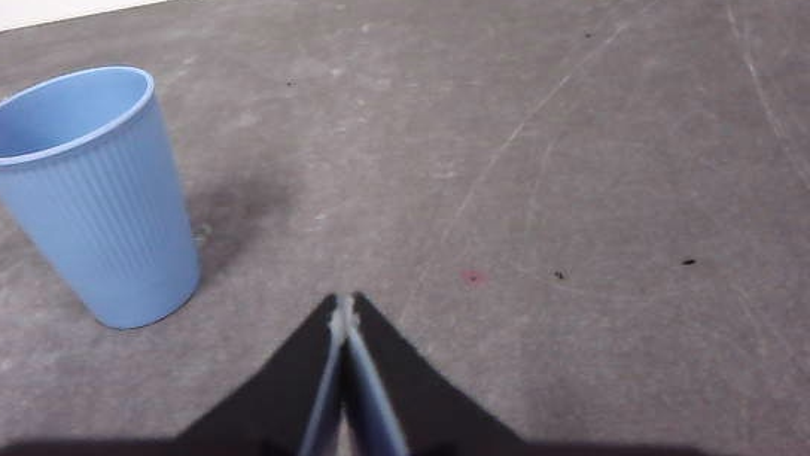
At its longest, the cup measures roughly 12 centimetres.
